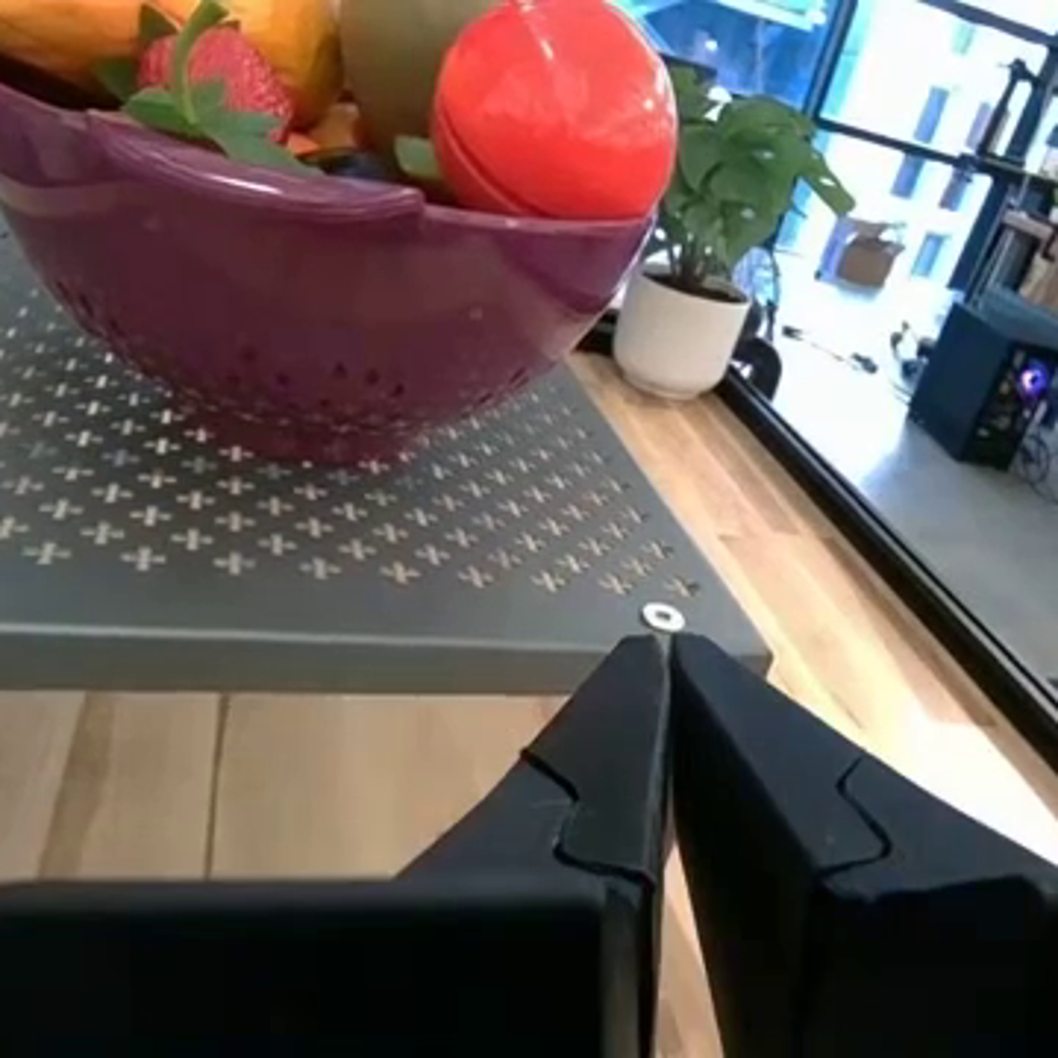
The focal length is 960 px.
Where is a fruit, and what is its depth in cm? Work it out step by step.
Pixel: (556, 113)
Opposite edges: (436, 110), (674, 110)
Size in the image = 674 − 436 = 238 px
Physical size ≈ 4.9 cm
Depth = focal length × physical size ÷ size in the image = 960 × 4.9 ÷ 238 = 19.8 cm
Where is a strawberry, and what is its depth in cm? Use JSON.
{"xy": [251, 83], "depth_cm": 18.5}
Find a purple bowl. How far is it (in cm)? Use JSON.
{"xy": [342, 310], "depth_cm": 16.2}
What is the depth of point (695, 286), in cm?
70.9
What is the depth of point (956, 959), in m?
0.042
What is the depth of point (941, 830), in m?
0.063
